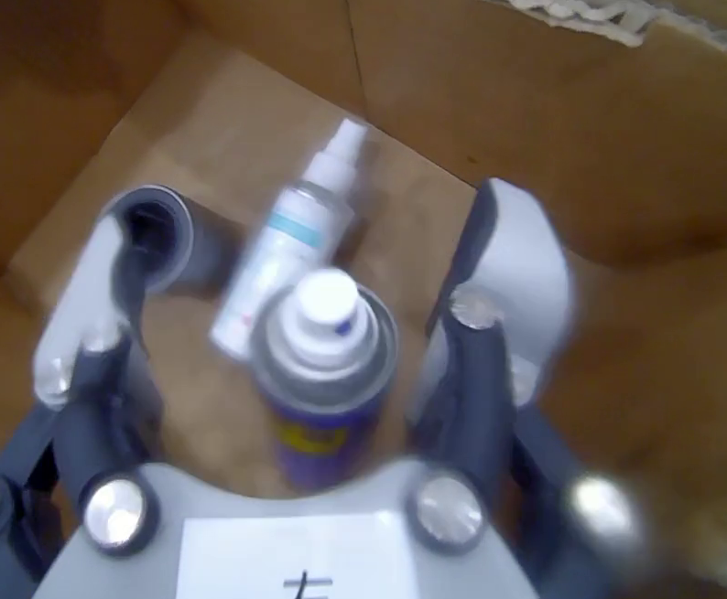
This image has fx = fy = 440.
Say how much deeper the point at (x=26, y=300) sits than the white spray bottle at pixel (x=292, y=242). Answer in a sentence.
It's 1.9 inches deeper.

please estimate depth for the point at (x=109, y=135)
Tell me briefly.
Depth: 10.3 inches.

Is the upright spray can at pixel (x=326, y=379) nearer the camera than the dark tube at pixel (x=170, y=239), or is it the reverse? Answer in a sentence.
The upright spray can is the nearer one.

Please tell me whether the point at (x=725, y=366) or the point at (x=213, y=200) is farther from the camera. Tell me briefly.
Probably the point at (x=213, y=200).

